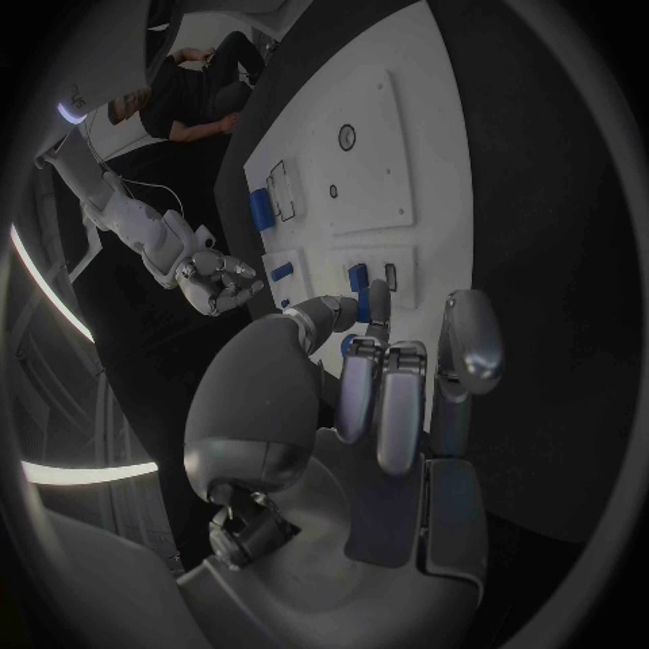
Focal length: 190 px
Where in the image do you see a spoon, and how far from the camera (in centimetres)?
No spoon in view, so I can't say.
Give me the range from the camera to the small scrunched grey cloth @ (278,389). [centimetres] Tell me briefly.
I don't see a small scrunched grey cloth.
Tell me the distance from the camera to the surface at (214,267). [centimetres] Answer in a sentence.
The range from the camera to the surface at (214,267) is 29.6 cm.
The surface at (296,242) and the surface at (459,226): which one is nearer to the camera? Answer in a sentence.
Weighing the surface at (296,242) against the surface at (459,226) for camera distance, the nearer is the surface at (459,226).
